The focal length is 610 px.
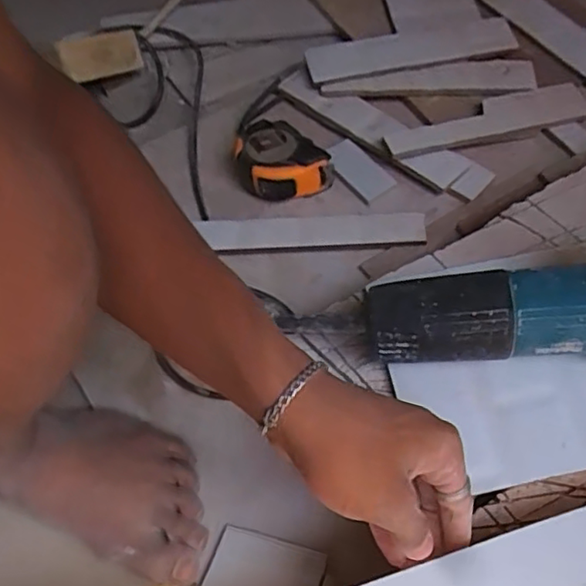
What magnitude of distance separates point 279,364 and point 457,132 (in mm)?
474

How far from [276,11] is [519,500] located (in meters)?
0.699

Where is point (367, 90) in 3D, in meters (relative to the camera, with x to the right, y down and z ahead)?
(0.093, -0.217, 0.760)

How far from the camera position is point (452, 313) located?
41.4 centimetres

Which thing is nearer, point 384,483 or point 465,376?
point 384,483

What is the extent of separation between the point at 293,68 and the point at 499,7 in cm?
25.7

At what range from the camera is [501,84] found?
73.6 cm

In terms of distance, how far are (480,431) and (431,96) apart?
0.455 metres

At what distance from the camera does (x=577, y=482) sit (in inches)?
15.23

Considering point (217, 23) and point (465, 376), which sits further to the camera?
point (217, 23)

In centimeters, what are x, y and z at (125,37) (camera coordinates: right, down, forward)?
(-18.2, -27.6, 83.2)

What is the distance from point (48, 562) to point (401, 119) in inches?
23.11

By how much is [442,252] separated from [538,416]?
7.08 inches

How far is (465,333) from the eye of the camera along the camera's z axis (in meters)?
0.411

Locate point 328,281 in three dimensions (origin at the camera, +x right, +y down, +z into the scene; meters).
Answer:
(0.042, -0.005, 0.649)

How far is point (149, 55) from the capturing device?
2.773 feet

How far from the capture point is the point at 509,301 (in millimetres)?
408

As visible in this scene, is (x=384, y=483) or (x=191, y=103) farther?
(x=191, y=103)

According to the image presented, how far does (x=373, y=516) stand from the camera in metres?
0.283

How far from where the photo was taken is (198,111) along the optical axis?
0.802 meters

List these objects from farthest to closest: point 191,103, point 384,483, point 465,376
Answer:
point 191,103
point 465,376
point 384,483

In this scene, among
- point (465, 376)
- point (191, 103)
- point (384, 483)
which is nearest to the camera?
point (384, 483)

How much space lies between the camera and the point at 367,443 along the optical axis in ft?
0.966
